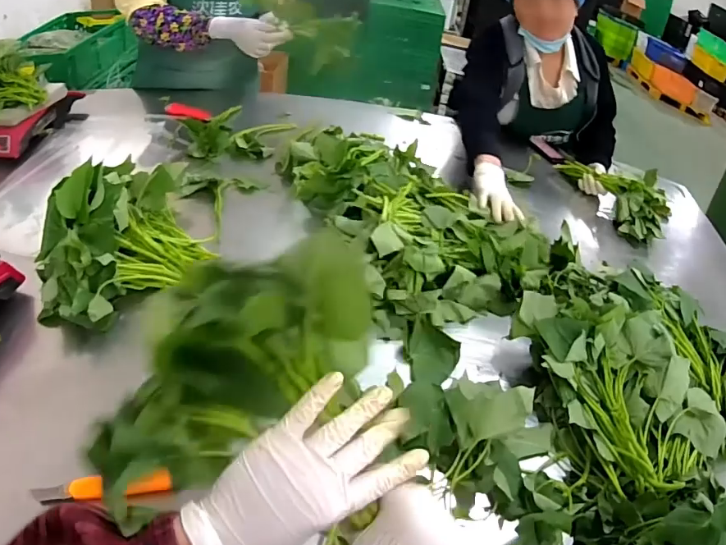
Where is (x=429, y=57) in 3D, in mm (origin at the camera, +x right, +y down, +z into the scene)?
(411, -1244, 2711)

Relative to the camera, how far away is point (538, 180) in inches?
51.59

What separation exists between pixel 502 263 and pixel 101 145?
39.25 inches

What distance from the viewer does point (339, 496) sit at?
0.955 feet

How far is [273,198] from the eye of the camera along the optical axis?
963 mm

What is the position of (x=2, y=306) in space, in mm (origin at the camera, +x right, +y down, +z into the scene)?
(-569, 35, 654)

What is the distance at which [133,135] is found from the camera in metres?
1.177

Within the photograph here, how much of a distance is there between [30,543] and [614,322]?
77.9cm

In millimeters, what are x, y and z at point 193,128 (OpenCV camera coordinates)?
(-360, -328, 1039)

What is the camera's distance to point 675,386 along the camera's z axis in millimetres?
661

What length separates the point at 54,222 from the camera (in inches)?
25.52

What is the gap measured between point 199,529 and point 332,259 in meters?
0.199

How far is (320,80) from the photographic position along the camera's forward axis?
271.5 centimetres

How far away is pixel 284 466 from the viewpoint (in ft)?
0.948

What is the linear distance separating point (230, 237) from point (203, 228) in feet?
0.404

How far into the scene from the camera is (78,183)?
668mm
